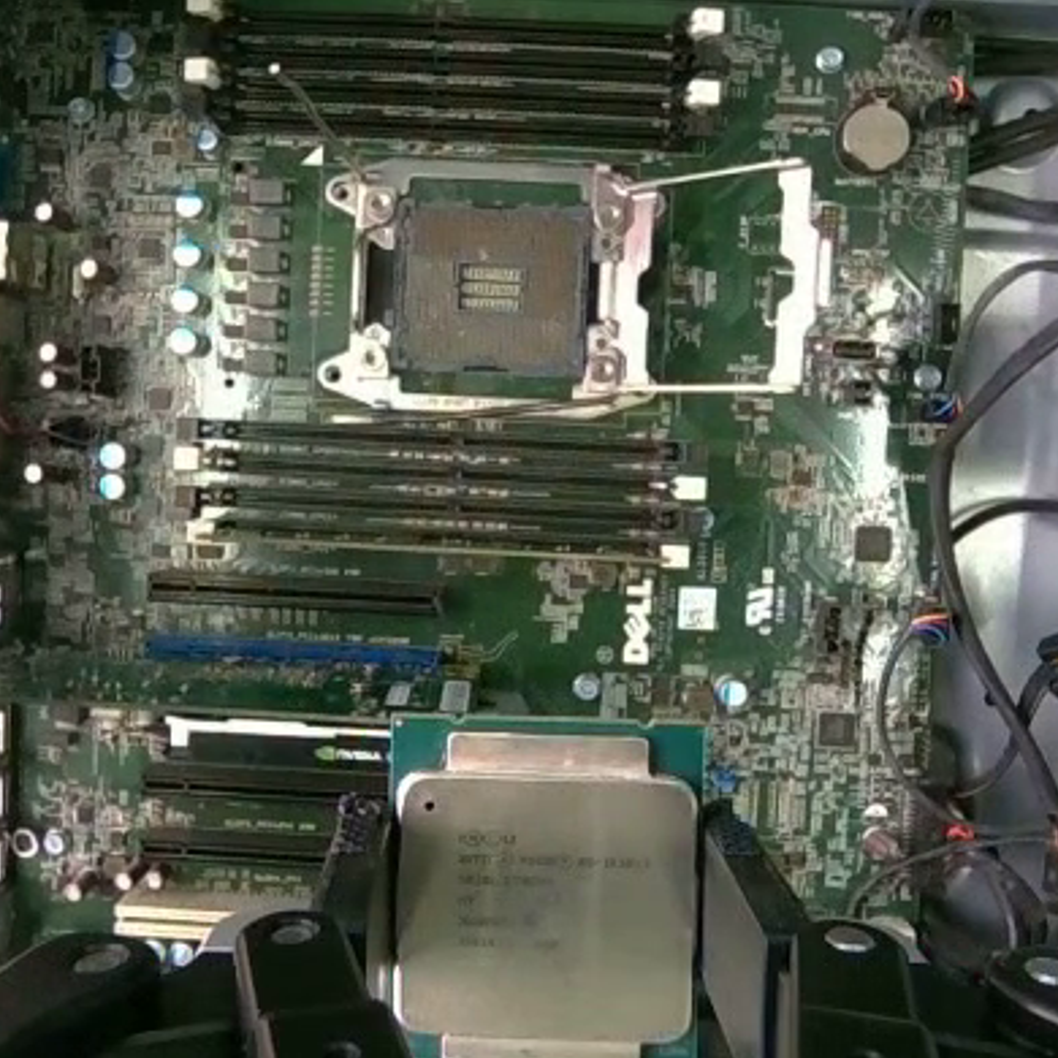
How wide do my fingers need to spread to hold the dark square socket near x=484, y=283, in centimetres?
5.8cm
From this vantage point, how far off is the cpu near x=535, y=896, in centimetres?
15.2cm
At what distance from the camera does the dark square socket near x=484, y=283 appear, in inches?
12.9in
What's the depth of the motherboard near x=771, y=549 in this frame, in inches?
13.1in
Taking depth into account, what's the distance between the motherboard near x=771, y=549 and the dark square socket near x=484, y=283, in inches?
4.7in
